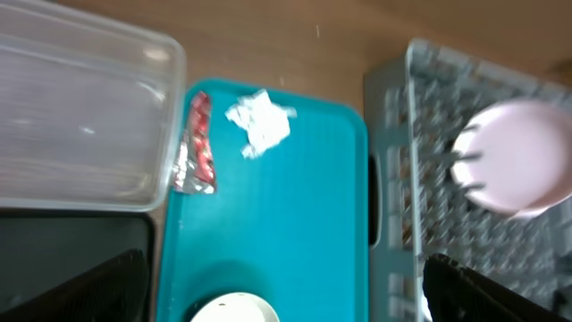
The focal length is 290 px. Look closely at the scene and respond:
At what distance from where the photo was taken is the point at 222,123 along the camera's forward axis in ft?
1.374

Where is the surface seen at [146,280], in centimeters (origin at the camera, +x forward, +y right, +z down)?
(9.6, -4.7, 3.9)

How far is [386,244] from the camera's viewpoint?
0.447 meters

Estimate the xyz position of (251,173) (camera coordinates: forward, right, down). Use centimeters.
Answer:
(42.6, -5.2, 1.6)

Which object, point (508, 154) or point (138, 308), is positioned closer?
point (138, 308)

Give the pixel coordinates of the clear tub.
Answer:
[81, 117]

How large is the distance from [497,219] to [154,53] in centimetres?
68.8

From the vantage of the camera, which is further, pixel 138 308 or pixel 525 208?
pixel 525 208

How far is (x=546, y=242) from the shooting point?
63.5cm

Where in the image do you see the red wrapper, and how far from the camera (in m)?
[198, 148], 0.381 m

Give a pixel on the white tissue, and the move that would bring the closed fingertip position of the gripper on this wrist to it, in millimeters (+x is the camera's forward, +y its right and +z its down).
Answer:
[260,126], offset (324, -37, -85)

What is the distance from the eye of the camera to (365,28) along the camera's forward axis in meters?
0.564

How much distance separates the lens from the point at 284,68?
18.84 inches

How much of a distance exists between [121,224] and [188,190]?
0.283 feet

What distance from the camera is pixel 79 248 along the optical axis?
13.00 inches

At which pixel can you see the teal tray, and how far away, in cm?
[304, 224], 44.6 cm

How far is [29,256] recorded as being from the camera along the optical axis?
0.312 metres

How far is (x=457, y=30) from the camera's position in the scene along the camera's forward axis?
2.128ft

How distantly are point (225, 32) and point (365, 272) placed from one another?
43.5 cm

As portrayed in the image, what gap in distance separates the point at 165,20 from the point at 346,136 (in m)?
0.331

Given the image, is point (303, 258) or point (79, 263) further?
point (303, 258)
